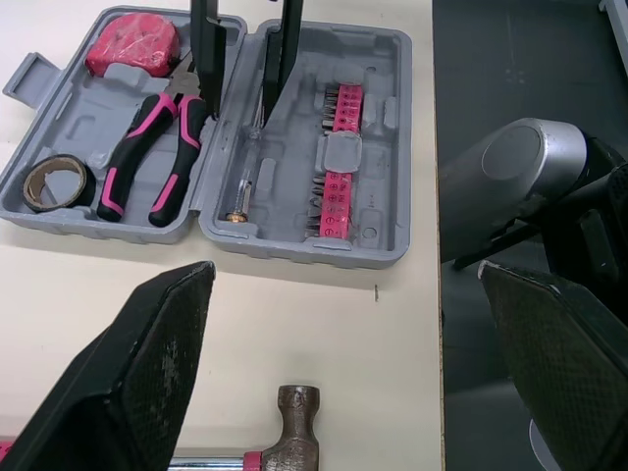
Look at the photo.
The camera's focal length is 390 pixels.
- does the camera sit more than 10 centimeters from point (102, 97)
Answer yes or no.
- yes
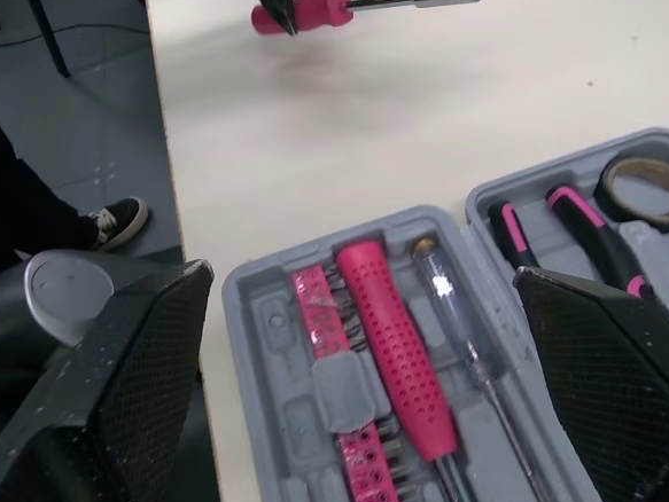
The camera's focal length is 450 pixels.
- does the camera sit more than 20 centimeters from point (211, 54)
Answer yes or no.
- yes
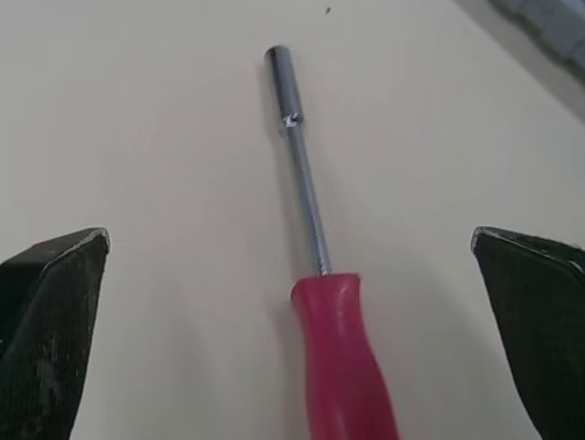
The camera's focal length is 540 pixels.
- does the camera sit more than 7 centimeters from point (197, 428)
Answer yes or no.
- yes
